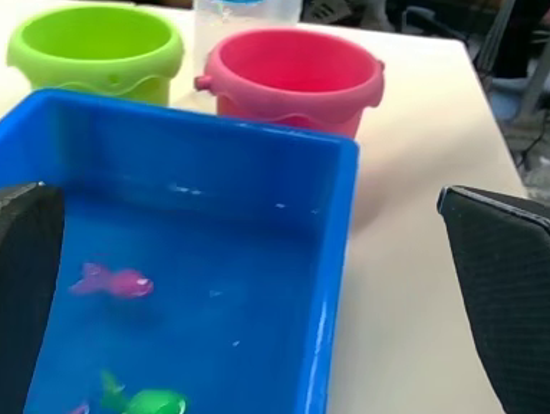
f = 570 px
<question>So how far away from us is point 40,295 in this picture? Give it in cm. A rough figure will do. Just the number.</question>
<answer>8</answer>
<question>In this picture, how far from the camera is point 128,140? Give it in cm. A rough figure will do. Just the number.</question>
<answer>34</answer>
<question>What depth does the camera see point 62,167 at? Give it in cm. A rough figure will do. Just the number.</question>
<answer>35</answer>
<question>Give the 3D distance separating point 62,167 and point 58,227. Give it in cm. A rough figure will do. Just the number.</question>
<answer>28</answer>
<question>How much distance separates the camera from point 160,69? Give it in cm. A rough figure will do. Just the number.</question>
<answer>36</answer>
